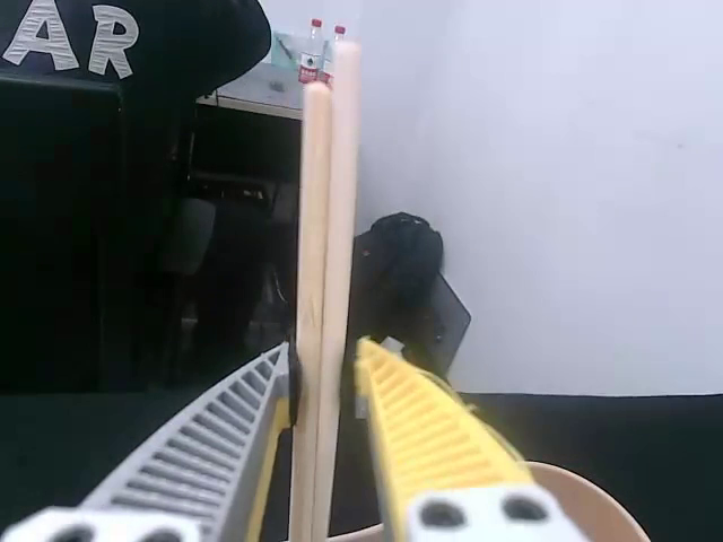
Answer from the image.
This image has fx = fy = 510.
### What's the range from the camera to point column 677, row 366, in cm? No need to be exact.
The distance between the camera and point column 677, row 366 comes out to 76 centimetres.

### In this image, is point column 451, row 62 over 71 centimetres away from the camera? (Y/N)
Y

### I need to know which is nearer the camera, point column 201, row 419 or point column 704, row 186.
When point column 201, row 419 and point column 704, row 186 are compared by distance to the camera, the closer is point column 201, row 419.

### Guess how far point column 475, row 339 is from the lens. Use cm. No need to be exact.
Point column 475, row 339 is at a depth of 122 centimetres.

### Point column 695, row 483 is how far from the camera, in cm? No need to be exact.
The distance from the camera to point column 695, row 483 is 49 centimetres.

### If I'm looking through this camera, how far away is point column 451, row 211, in cm? No need to be exact.
In camera coordinates, point column 451, row 211 has a depth of 128 centimetres.

### How far does point column 451, row 62 sit from point column 704, row 186, in cm? No need to be exact.
Going straight from point column 704, row 186 to point column 451, row 62 covers 71 centimetres.

